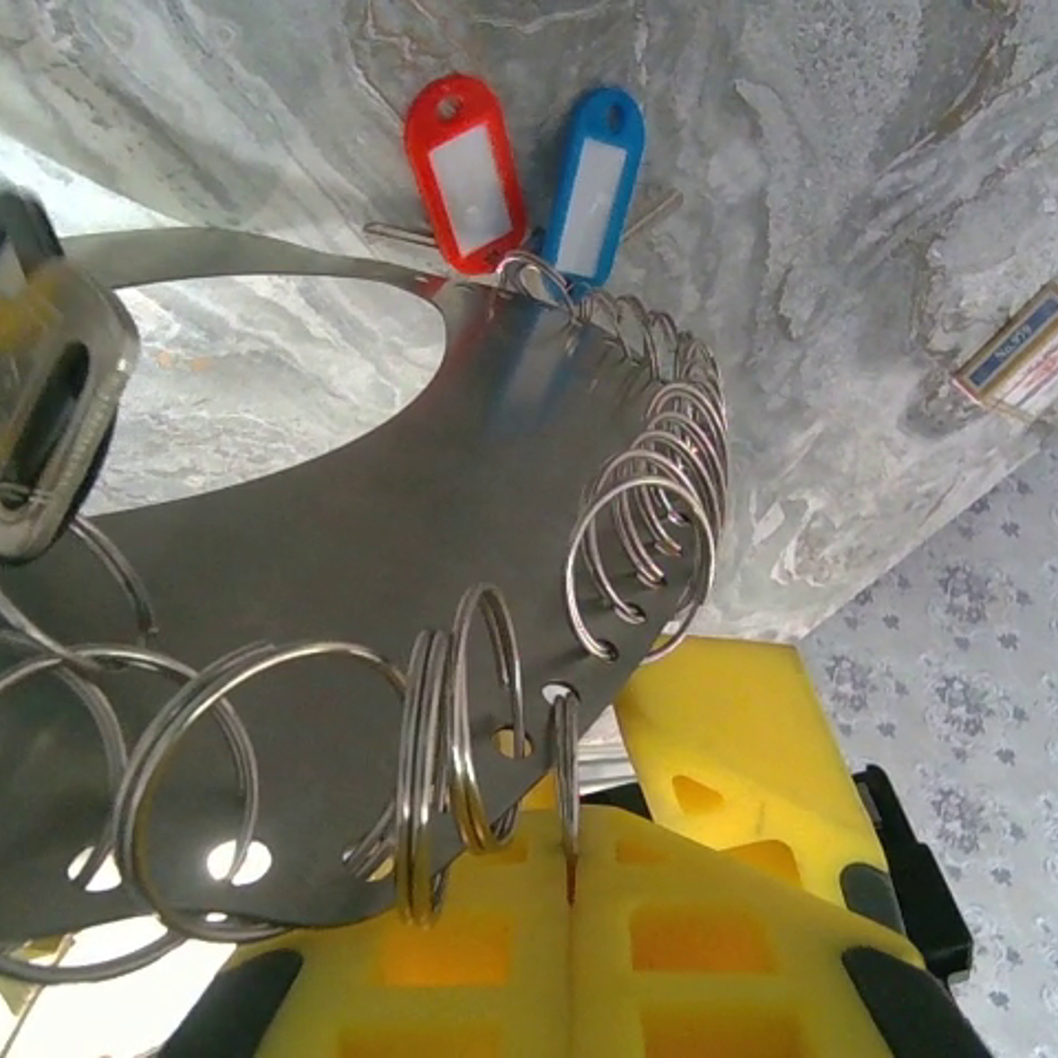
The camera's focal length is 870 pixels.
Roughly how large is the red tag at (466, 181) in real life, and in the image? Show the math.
Physical size ~ 4.5 cm
Opposite edges: (440, 79), (490, 269)
Size in the image = sqrt((490 - 440)**2 + (269 - 79)**2) = 196 px
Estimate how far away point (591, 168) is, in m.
0.196
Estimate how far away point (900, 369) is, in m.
0.379
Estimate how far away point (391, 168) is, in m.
0.182
